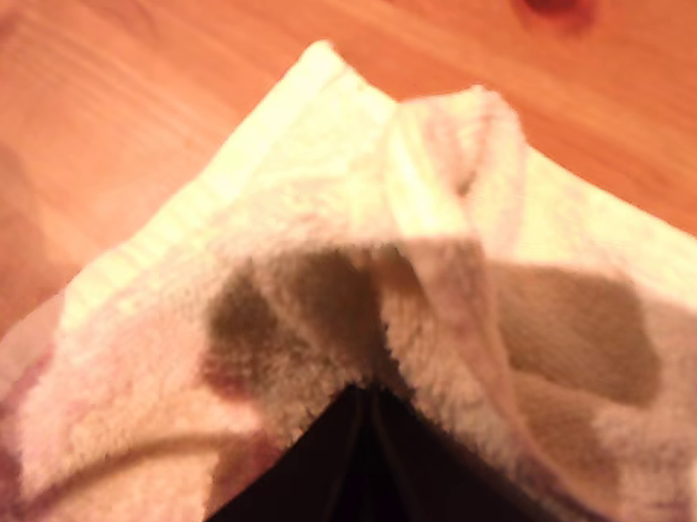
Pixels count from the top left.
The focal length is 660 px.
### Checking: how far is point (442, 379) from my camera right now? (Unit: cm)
Its depth is about 12 centimeters.

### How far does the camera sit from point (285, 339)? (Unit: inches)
Its depth is about 6 inches.

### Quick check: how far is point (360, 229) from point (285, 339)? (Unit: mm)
About 29 millimeters, straight-line.

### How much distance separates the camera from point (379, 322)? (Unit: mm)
About 133 millimeters from the camera.

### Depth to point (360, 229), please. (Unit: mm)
Roughly 140 millimeters from the viewpoint.

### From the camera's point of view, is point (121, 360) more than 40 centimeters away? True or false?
false

